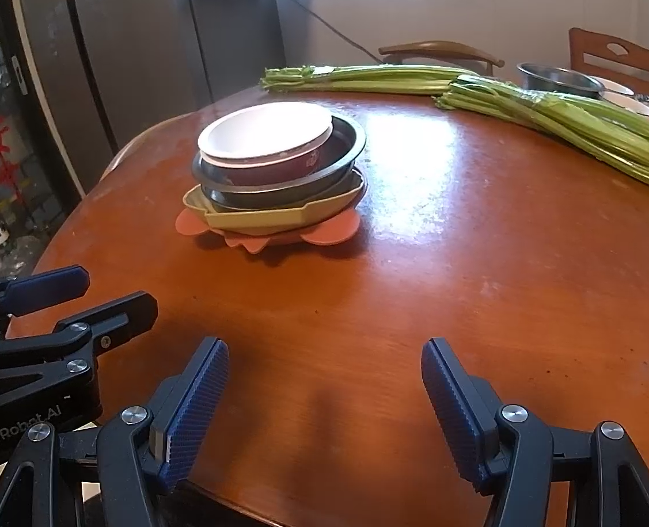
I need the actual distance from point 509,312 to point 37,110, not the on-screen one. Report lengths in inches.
I get 74.6 in.
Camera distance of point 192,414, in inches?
3.3 in, roughly.
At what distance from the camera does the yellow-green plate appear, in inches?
9.4 in from the camera.
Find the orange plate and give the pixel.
334,230
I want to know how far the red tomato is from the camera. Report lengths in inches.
There isn't a red tomato in this view.
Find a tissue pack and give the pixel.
No tissue pack in view, so I can't say.
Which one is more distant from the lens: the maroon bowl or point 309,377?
The maroon bowl is the farther one.
